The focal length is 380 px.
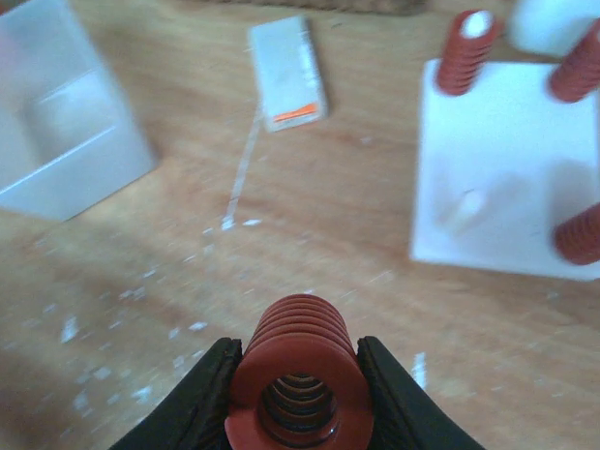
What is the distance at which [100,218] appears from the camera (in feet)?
0.995

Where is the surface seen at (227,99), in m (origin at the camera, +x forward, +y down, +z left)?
(0.324, -0.109, 0.062)

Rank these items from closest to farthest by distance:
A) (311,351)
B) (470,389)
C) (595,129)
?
(311,351) < (470,389) < (595,129)

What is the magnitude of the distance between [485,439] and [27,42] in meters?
0.446

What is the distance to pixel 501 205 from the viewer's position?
257mm

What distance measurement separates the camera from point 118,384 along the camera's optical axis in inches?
10.37

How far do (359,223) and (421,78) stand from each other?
0.135m

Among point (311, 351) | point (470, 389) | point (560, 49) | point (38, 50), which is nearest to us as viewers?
point (311, 351)

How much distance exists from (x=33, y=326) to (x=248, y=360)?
0.287 meters

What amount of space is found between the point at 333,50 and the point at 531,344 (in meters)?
0.272

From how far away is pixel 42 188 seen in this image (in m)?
0.251

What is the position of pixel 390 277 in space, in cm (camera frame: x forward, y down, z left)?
(26.6, 3.7, -6.4)

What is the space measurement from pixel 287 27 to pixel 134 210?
0.199 meters

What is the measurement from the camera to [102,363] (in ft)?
0.882

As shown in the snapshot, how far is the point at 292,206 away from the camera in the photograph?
0.947 ft

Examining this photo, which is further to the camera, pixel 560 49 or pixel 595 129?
pixel 560 49

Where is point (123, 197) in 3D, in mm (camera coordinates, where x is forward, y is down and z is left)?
(306, -22, 145)

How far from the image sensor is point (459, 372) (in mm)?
243

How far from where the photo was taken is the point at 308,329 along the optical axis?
0.272 feet

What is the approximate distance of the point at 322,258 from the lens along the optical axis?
0.901 feet

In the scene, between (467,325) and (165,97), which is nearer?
(467,325)

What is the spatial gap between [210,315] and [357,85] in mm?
218

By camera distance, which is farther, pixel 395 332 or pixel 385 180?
pixel 385 180
